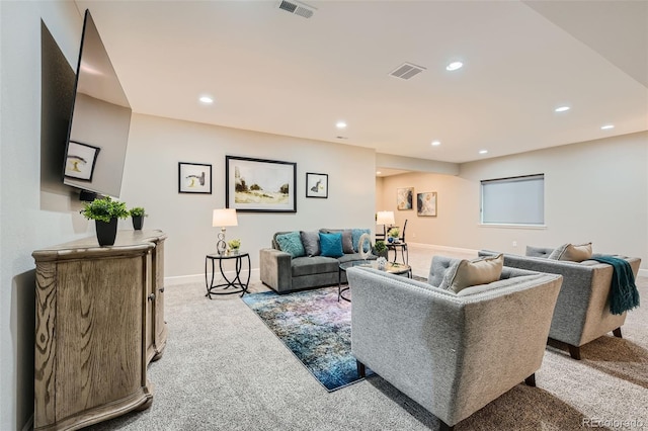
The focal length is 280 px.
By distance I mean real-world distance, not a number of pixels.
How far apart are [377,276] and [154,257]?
1626 mm

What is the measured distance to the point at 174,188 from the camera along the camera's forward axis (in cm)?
435

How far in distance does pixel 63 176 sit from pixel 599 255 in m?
4.16

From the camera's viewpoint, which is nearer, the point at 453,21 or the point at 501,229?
the point at 453,21

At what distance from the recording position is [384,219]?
5566 mm

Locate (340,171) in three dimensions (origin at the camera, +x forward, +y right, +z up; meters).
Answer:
(5.89, 0.35, 0.91)

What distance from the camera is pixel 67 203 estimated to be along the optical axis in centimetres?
190

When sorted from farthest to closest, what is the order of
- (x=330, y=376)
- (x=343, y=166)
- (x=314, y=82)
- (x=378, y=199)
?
(x=378, y=199) > (x=343, y=166) > (x=314, y=82) > (x=330, y=376)

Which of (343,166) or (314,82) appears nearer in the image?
(314,82)

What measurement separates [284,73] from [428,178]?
279 inches

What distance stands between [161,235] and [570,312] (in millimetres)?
3361

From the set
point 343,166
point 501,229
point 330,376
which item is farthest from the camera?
point 501,229

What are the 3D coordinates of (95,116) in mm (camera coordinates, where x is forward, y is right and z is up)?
(1853, -1488, 643)

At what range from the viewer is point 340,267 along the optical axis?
3.55 metres

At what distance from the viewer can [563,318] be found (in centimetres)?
229

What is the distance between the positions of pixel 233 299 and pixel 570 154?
707cm

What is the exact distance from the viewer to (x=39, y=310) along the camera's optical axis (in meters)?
1.34

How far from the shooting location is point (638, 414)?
1612 millimetres

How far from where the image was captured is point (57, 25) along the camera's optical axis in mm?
1745

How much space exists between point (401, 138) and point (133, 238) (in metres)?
4.73

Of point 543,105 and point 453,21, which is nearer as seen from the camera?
point 453,21

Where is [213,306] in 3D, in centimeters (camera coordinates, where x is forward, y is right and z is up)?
(345, -135, -110)

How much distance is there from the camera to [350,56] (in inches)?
102
